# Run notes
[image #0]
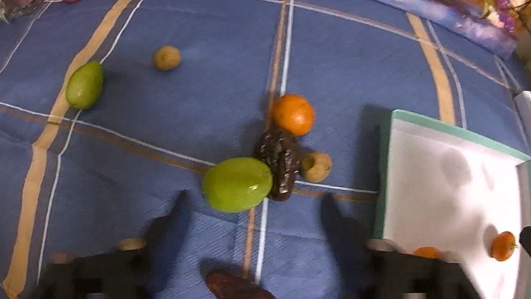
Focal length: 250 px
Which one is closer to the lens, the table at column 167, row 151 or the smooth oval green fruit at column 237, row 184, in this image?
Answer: The smooth oval green fruit.
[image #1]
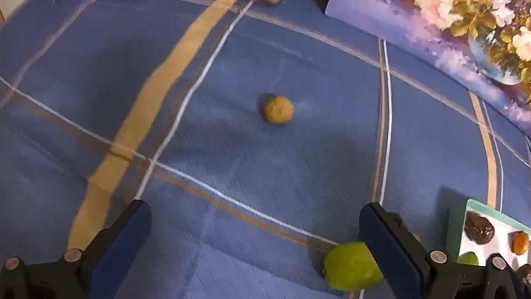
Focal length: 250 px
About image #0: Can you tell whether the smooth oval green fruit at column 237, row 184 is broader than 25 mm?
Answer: Yes.
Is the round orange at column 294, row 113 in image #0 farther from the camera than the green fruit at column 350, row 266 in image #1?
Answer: Yes.
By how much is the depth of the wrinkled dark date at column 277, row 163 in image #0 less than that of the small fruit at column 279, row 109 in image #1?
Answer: 37 mm.
